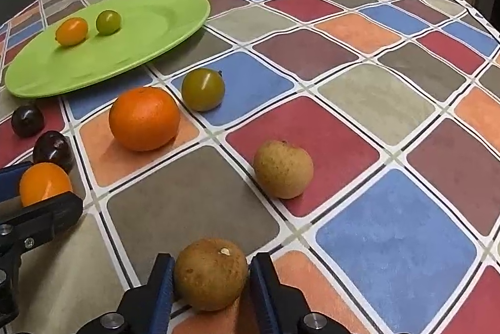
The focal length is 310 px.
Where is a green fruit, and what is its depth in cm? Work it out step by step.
Location: (203, 85)
Endpoints: (182, 96), (224, 82)
Size in the image = sqrt((224 - 182)^2 + (96 - 82)^2) = 44 px
Physical size ≈ 2.7 cm
Distance from the camera = focal length * physical size / size in the image = 310 * 2.7 / 44 = 19.0 cm
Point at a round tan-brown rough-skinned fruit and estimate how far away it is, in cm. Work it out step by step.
Location: (212, 268)
Endpoints: (174, 274), (247, 274)
Size in the image = 247 - 174 = 73 px
Physical size ≈ 2.7 cm
Distance from the camera = focal length * physical size / size in the image = 310 * 2.7 / 73 = 11.5 cm
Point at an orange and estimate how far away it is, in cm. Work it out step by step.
Location: (144, 118)
Endpoints: (144, 86), (144, 150)
Size in the image = 150 - 86 = 64 px
Physical size ≈ 3.6 cm
Distance from the camera = focal length * physical size / size in the image = 310 * 3.6 / 64 = 17.4 cm
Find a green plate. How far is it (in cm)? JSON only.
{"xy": [158, 19], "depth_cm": 29.7}
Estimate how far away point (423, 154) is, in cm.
15.4
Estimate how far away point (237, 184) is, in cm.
15.9
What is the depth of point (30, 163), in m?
0.16
